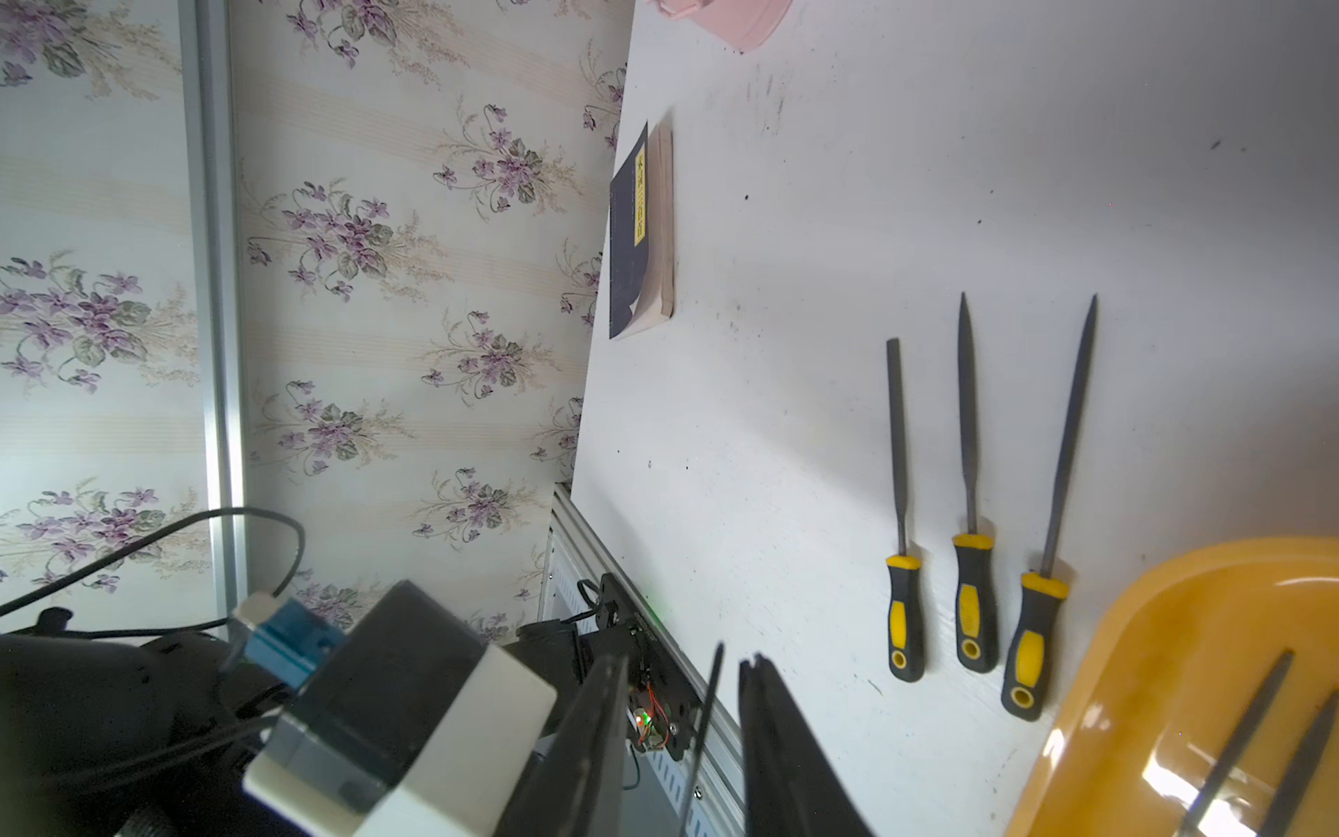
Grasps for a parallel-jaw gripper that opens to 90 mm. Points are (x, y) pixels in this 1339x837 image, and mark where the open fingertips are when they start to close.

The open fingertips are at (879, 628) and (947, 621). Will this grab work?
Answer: Yes

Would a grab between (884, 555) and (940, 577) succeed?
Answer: Yes

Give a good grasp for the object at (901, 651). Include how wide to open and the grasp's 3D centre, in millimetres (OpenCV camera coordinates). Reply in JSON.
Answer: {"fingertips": [[882, 602], [944, 619]], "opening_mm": 35, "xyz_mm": [133, 100, 261]}

